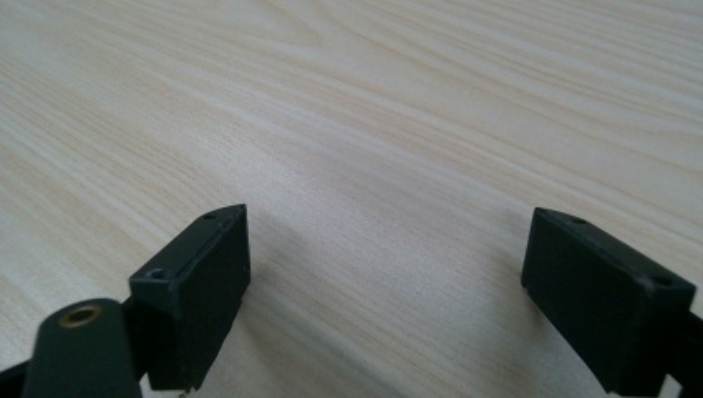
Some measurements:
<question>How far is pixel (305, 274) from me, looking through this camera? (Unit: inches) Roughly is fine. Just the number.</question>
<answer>4</answer>
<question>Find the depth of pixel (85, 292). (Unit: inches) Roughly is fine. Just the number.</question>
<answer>4</answer>
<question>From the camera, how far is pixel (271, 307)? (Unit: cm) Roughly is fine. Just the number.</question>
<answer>10</answer>
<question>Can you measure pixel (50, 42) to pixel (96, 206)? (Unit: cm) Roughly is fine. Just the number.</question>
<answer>9</answer>
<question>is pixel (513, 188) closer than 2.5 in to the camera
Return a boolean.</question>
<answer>False</answer>
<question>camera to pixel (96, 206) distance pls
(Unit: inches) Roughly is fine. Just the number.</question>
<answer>5</answer>
